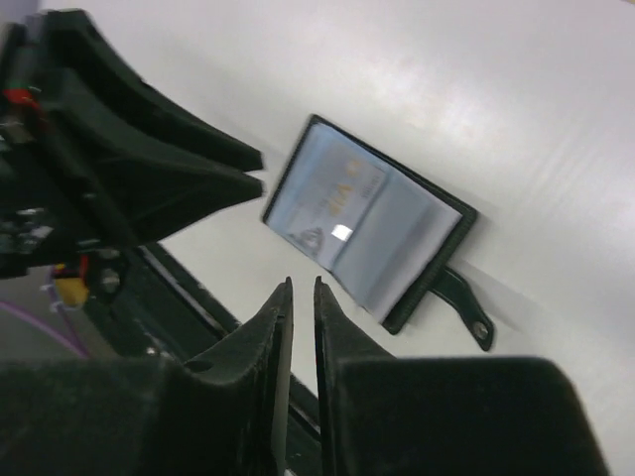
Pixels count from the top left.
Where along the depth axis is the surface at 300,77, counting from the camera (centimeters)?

32.4 cm or so.

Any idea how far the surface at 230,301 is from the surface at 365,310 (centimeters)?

Roughly 14.0 cm.

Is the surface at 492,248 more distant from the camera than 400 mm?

No.

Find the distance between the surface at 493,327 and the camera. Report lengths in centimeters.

25.9 cm, roughly.

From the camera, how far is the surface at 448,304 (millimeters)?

275 mm or so.

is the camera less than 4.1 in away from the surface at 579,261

No.

